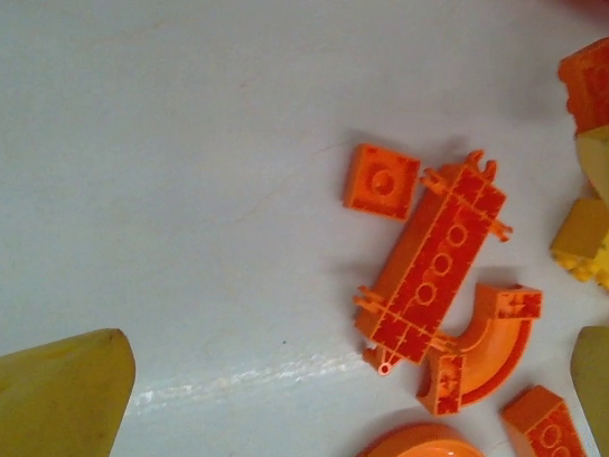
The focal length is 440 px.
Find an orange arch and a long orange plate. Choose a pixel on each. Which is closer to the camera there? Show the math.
Orange arch: at (484, 350), depth ≈ 23.8 cm
Long orange plate: at (436, 261), depth ≈ 21.4 cm
Comparison: 21.4 < 23.8
Closer to the camera: long orange plate
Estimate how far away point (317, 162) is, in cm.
21.2
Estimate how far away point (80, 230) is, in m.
0.18
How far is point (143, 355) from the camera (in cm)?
18.7
